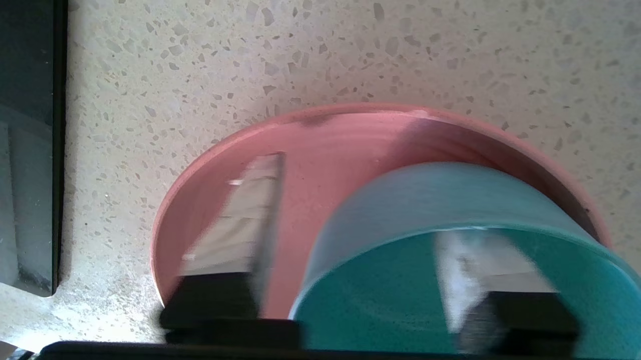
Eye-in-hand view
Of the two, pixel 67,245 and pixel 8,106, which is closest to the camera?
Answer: pixel 8,106
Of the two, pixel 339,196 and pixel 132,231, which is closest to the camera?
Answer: pixel 339,196
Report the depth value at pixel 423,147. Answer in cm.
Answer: about 12.7 cm
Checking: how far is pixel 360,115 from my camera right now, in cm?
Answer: about 11.8 cm
